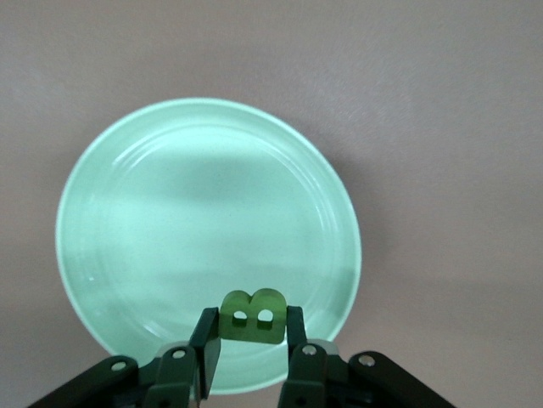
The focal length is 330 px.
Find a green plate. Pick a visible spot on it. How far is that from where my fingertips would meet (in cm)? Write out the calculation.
Where the fingertips would meet: at (251, 325), depth ≈ 16.4 cm
Green plate: at (200, 200), depth ≈ 22.6 cm
Ahead = object depth - fingertip depth = 22.6 - 16.4 = 6.2 cm
Right of the fingertips ≈ -3.9 cm
Down from the fingertips ≈ -6.3 cm
Straight-line distance = √(ahead² + right² + down²) = √(6.2² + (-3.9)² + (-6.3)²) = 9.7 cm
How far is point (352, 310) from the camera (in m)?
0.236
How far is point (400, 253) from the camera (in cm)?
22.6
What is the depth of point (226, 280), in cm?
23.6
